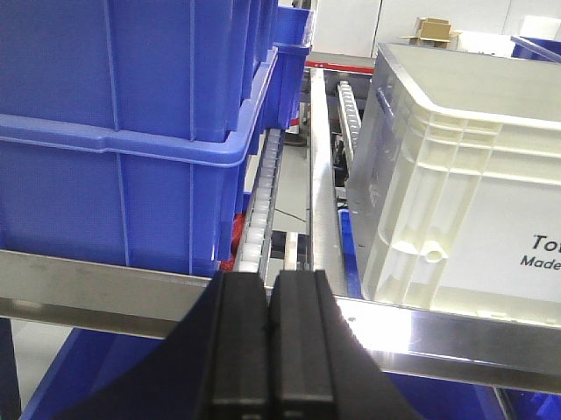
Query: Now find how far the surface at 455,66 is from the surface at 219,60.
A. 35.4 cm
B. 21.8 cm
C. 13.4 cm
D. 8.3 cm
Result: A
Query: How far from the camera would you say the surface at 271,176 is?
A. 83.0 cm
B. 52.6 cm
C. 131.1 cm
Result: A
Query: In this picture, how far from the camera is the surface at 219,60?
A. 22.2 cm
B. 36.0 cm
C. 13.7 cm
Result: B
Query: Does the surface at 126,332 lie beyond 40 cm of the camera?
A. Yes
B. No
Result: A
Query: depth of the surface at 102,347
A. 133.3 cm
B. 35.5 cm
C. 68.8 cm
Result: A
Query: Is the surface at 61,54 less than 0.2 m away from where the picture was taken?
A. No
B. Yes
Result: A
